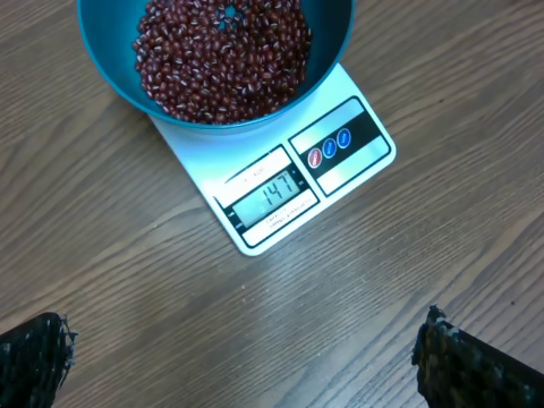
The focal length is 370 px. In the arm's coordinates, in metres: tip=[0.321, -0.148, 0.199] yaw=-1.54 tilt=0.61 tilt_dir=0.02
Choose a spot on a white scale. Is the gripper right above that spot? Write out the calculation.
White scale: pixel (273, 171)
Spot straight below the gripper: (242, 285)
Gap right in the image: about 0.024 m
Gap up in the image: about 0.089 m
Image right, in the arm's axes = (cos(yaw), sin(yaw)) = (cos(-1.54), sin(-1.54)) = (0.031, -1.000)
Image up, in the arm's axes = (-sin(yaw), cos(yaw)) = (1.000, 0.031)
Move = gap right * image right + gap up * image up = 0.024 * (0.031, -1.000) + 0.089 * (1.000, 0.031) = (0.090, -0.021) m
New position = tip + move = (0.321, -0.148) + (0.090, -0.021) = (0.411, -0.169) m
Length of the move = sqrt(0.090^2 + (-0.021)^2) = 0.092 m
Lined up (within 0.02 m)? 0.092 >= 0.02, so no
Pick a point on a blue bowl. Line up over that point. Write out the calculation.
Blue bowl: pixel (110, 17)
Spot straight below the gripper: (242, 285)
Gap right in the image: about -0.090 m
Gap up in the image: about 0.181 m
Image right, in the arm's axes = (cos(yaw), sin(yaw)) = (cos(-1.54), sin(-1.54)) = (0.031, -1.000)
Image up, in the arm's axes = (-sin(yaw), cos(yaw)) = (1.000, 0.031)
Move = gap right * image right + gap up * image up = -0.090 * (0.031, -1.000) + 0.181 * (1.000, 0.031) = (0.178, 0.096) m
New position = tip + move = (0.321, -0.148) + (0.178, 0.096) = (0.499, -0.052) m
Length of the move = sqrt(0.178^2 + 0.096^2) = 0.202 m
Lined up before moving (within 0.02 m)? 0.202 >= 0.02, so no
